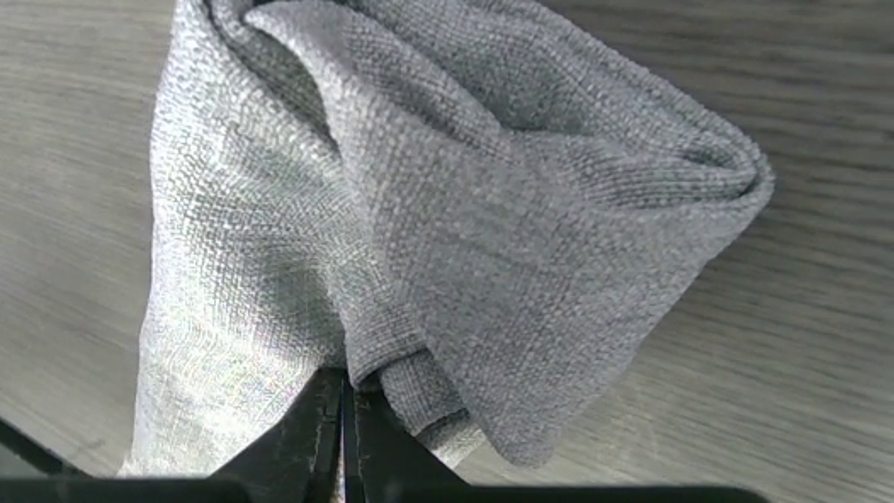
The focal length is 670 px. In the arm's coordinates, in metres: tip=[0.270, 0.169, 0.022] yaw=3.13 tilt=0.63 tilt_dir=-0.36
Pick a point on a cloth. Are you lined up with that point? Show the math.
Cloth: pixel (424, 187)
Going straight down, the gripper lands at: (369, 355)
Gap right in the image: about 0.023 m
Gap up in the image: about 0.063 m
Image right, in the arm's axes = (cos(yaw), sin(yaw)) = (cos(3.13), sin(3.13)) = (-1.000, 0.012)
Image up, in the arm's axes = (-sin(yaw), cos(yaw)) = (-0.012, -1.000)
Move = gap right * image right + gap up * image up = 0.023 * (-1.000, 0.012) + 0.063 * (-0.012, -1.000) = (-0.024, -0.063) m
Target = tip + move = (0.270, 0.169) + (-0.024, -0.063) = (0.246, 0.106) m
Distance to move = sqrt((-0.024)^2 + (-0.063)^2) = 0.067 m
Lined up (within 0.02 m)? 0.067 >= 0.02, so no
